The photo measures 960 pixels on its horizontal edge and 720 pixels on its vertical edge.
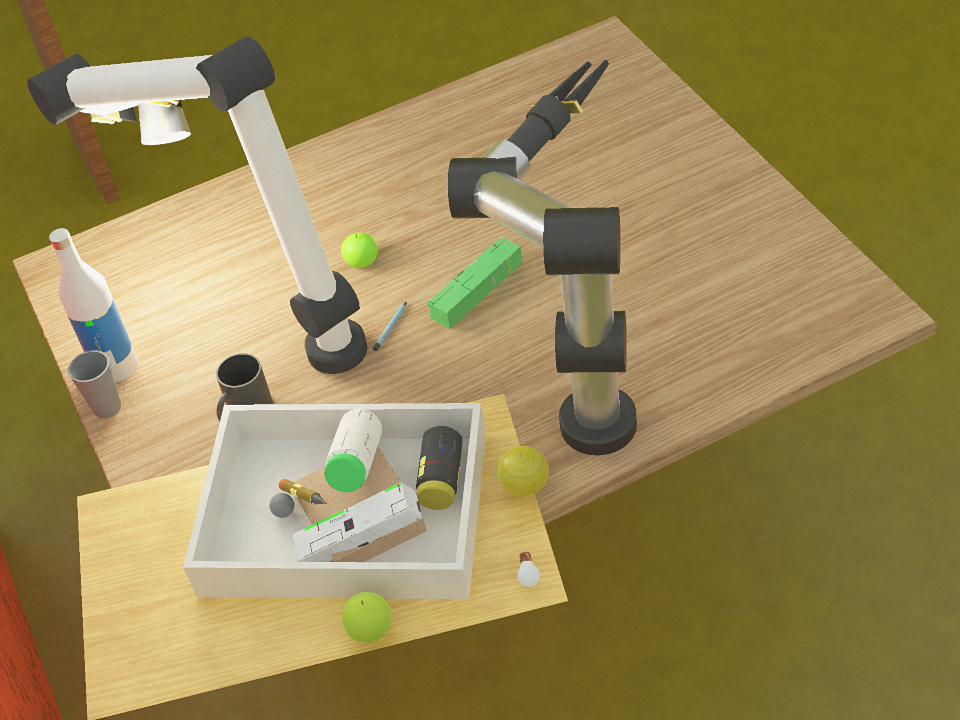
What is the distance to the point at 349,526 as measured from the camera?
215.4 cm

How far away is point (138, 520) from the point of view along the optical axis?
230.6 cm

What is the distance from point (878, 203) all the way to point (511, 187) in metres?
1.568

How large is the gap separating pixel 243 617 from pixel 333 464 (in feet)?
0.830

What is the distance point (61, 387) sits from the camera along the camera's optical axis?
336.0 cm

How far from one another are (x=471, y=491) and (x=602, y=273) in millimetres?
386

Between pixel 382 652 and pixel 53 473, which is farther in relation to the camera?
pixel 53 473

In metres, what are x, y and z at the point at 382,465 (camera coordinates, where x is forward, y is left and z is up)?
(2.276, 0.146, -0.158)

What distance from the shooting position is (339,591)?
2158mm

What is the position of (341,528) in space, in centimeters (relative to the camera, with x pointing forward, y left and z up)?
(215.9, 19.7, -24.0)

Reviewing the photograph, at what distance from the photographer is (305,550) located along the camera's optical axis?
2.174 meters

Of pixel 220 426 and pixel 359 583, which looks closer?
pixel 359 583

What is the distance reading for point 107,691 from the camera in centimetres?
211.1

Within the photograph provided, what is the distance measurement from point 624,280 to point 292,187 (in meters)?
0.603

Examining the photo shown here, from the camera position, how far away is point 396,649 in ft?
9.235

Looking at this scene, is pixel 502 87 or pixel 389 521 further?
pixel 502 87

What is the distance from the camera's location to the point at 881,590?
278.3cm
